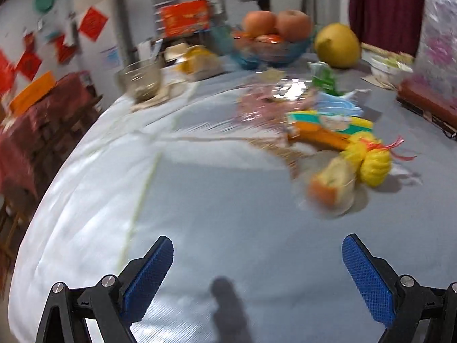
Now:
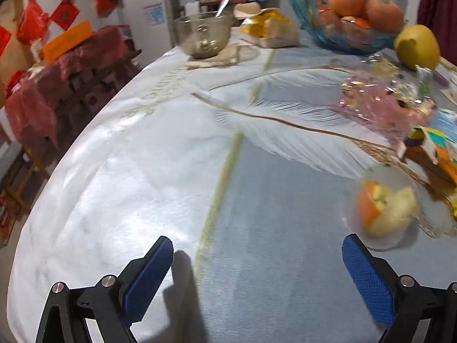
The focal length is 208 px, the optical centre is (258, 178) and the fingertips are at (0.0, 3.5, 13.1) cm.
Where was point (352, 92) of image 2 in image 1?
[244, 103]
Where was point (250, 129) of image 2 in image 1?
[167, 149]
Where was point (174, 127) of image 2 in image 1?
[120, 157]
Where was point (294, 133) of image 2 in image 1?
[197, 145]
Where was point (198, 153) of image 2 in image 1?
[134, 171]
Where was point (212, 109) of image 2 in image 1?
[145, 140]
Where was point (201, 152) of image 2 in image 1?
[135, 169]
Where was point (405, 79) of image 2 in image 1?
[291, 79]
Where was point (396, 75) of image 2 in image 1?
[283, 78]
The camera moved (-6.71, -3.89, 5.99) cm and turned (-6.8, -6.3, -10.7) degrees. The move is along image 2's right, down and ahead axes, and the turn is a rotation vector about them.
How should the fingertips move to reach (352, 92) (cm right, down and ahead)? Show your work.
In image 1: (244, 103)
Lens distortion: too large to triangulate
Depth ≈ 18.3 cm
Right of the camera ≈ 9.5 cm
Down from the camera ≈ -8.8 cm
From the fingertips = (right, down, depth) - fingertips = (9.5, -8.8, 18.3) - (0.0, 3.5, 13.1) = (9.5, -12.3, 5.2) cm
Between the fingers? no
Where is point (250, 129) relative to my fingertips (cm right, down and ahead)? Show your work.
In image 1: (167, 149)
Lens distortion: too large to triangulate
Depth ≈ 18.2 cm
Right of the camera = (x - centre x) * depth / focal length = (250 - 258) * 18.2 / 208 = -0.7 cm
Down from the camera = (y - centre y) * depth / focal length = (129 - 178) * 18.2 / 208 = -4.3 cm
From the fingertips = (right, down, depth) - fingertips = (-0.7, -4.3, 18.2) - (0.0, 3.5, 13.1) = (-0.7, -7.8, 5.1) cm
Between the fingers? no
